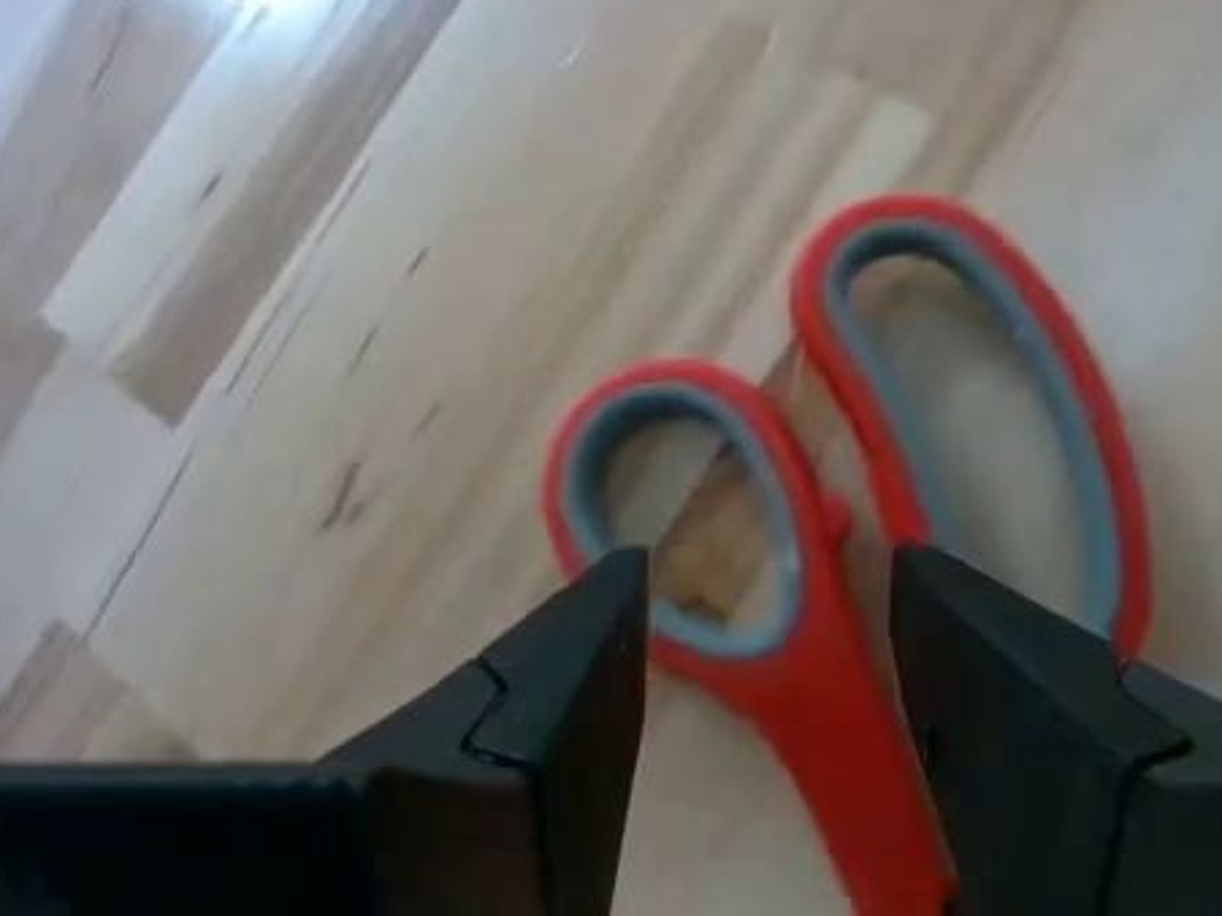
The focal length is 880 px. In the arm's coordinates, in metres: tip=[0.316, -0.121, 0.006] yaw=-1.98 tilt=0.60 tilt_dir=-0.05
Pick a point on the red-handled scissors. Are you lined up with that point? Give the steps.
Red-handled scissors: at (787, 670)
Where the gripper would land if it went straight down: (800, 594)
Gap right in the picture ≈ -0.003 m
Gap up in the picture ≈ -0.011 m
Picture right, in the arm's axes = (cos(yaw), sin(yaw)) = (cos(-1.98), sin(-1.98)) = (-0.398, -0.917)
Picture up, in the arm's axes = (-sin(yaw), cos(yaw)) = (0.917, -0.398)
Move = gap right × picture right + gap up × picture up = -0.003 × (-0.398, -0.917) + (-0.011) × (0.917, -0.398) = (-0.009, 0.007) m
Goal = tip + move = (0.316, -0.121) + (-0.009, 0.007) = (0.307, -0.114) m
Distance to move = √((-0.009)² + 0.007²) = 0.011 m
Lined up (within 0.02 m)? 0.011 < 0.02, so yes
